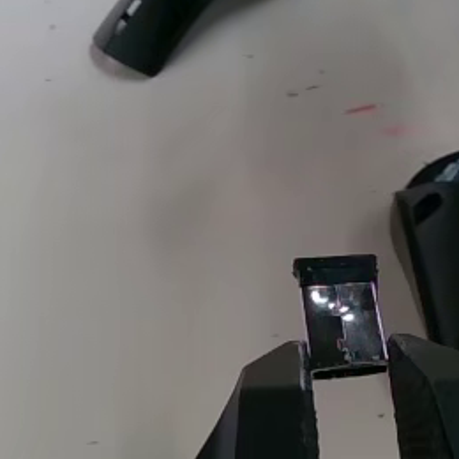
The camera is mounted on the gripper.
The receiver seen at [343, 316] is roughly 1.2 centimetres across.
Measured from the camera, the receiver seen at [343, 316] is 10.9 centimetres away.
